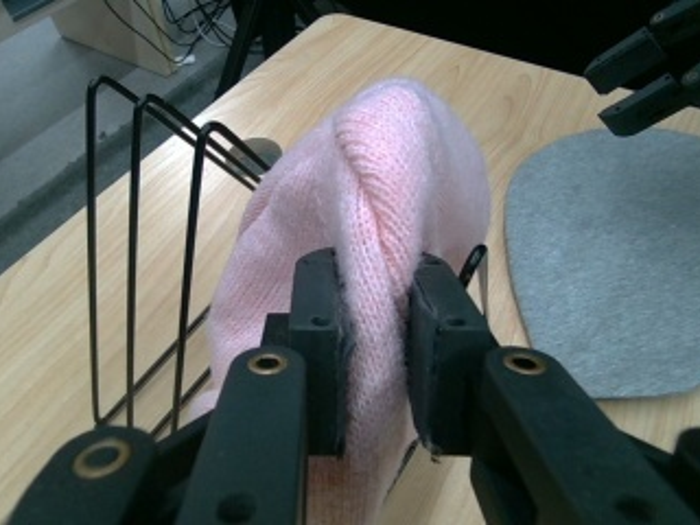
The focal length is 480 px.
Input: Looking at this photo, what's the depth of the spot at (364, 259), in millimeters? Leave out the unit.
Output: 94
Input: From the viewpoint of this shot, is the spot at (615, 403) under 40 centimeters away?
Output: Yes
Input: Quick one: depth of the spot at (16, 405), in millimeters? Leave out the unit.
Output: 277
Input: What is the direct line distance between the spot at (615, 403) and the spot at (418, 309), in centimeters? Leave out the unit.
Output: 24.7
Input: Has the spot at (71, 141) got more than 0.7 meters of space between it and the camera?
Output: Yes
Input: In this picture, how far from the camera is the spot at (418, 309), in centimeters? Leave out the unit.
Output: 8.7
